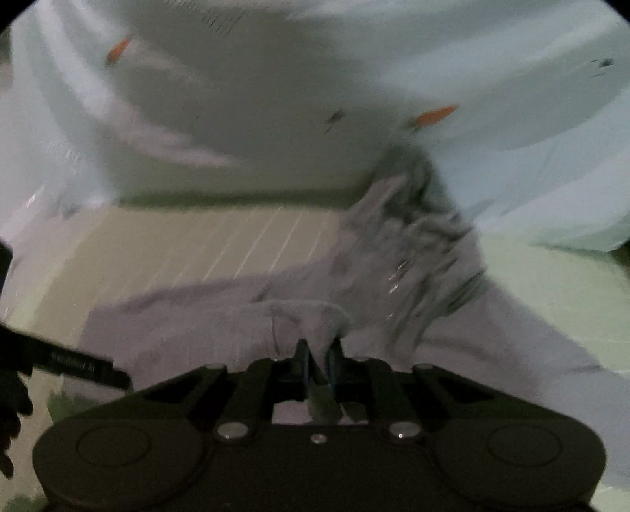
Input: Camera-to-point column 175, row 179 range?
1) 635mm
2) 448mm
Output: 2
Input: quick q: point column 136, row 263 under 700mm from the cam?
1) No
2) Yes
Output: 2
Input: Depth to point column 351, row 65, please.
1) 381mm
2) 266mm
Output: 2
Input: Is point column 108, row 206 in excess of 200mm from the lens?
1) No
2) Yes
Output: 2
Input: What's the length of the vector from point column 350, row 132 to point column 351, row 65?
1) 137mm
2) 61mm
3) 206mm
4) 92mm
Output: 4
Input: As seen in the photo, which lies farther from the camera: point column 124, row 323 or point column 153, row 150?
1) point column 153, row 150
2) point column 124, row 323
Output: 1
Input: For this image, determine the depth of point column 350, row 132.
1) 548mm
2) 884mm
3) 1426mm
4) 340mm
Output: 4
